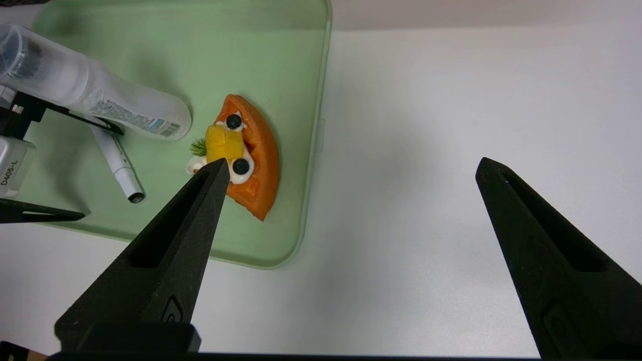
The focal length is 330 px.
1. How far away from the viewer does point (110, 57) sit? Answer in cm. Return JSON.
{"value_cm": 37.5}
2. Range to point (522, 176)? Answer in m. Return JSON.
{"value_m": 0.252}
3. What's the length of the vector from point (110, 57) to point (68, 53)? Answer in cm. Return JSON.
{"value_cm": 18.5}
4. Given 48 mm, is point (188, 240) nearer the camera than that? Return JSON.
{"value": false}
